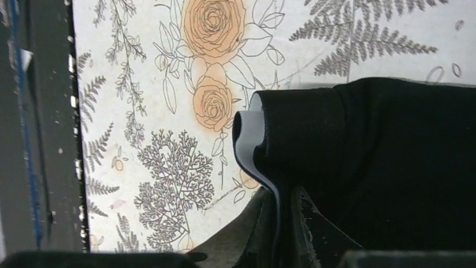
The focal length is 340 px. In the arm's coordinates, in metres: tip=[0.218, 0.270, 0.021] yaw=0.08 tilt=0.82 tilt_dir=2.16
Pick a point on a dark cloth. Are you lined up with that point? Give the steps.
Dark cloth: pixel (465, 167)
Where the gripper would land if it went straight down: (299, 183)
Error right in the picture ≈ 0.071 m
Error up in the picture ≈ 0.017 m
Picture right, in the arm's axes = (cos(yaw), sin(yaw)) = (cos(0.08), sin(0.08)) = (0.997, 0.080)
Picture up, in the arm's axes = (-sin(yaw), cos(yaw)) = (-0.080, 0.997)
Move = error right · picture right + error up · picture up = 0.071 · (0.997, 0.080) + 0.017 · (-0.080, 0.997) = (0.069, 0.023) m
Goal = tip + move = (0.218, 0.270) + (0.069, 0.023) = (0.287, 0.293) m
Distance to move = √(0.069² + 0.023²) = 0.073 m
Lined up (within 0.02 m)? 0.073 ≥ 0.02, so no
